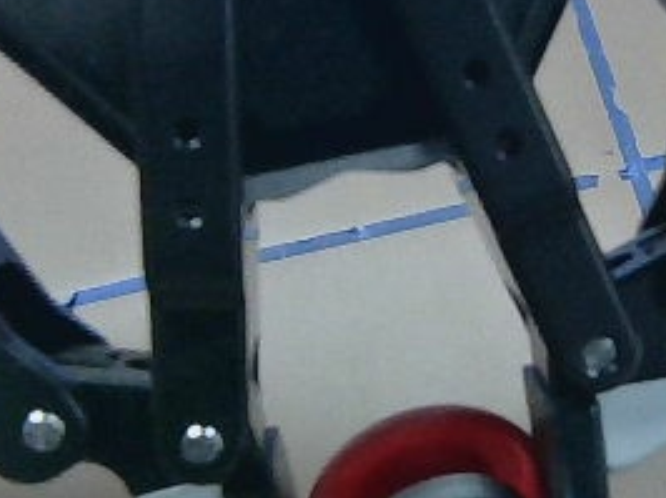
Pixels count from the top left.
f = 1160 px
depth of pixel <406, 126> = 15 cm.
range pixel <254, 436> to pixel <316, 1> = 6 cm.
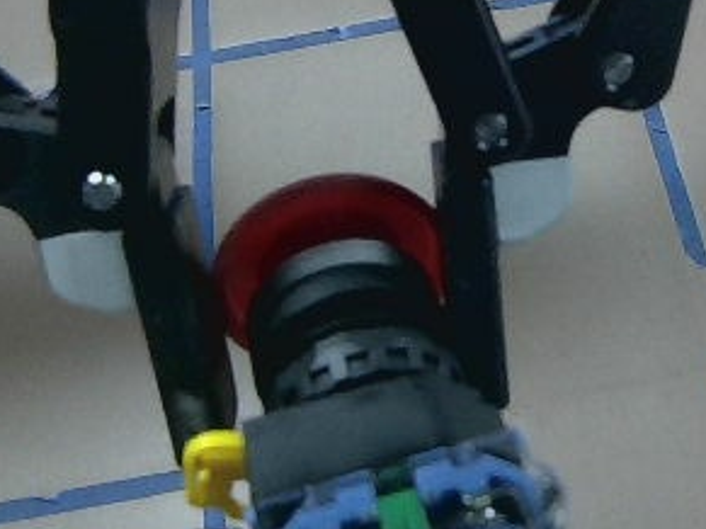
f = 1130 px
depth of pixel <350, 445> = 14 cm.
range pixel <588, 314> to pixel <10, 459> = 28 cm.
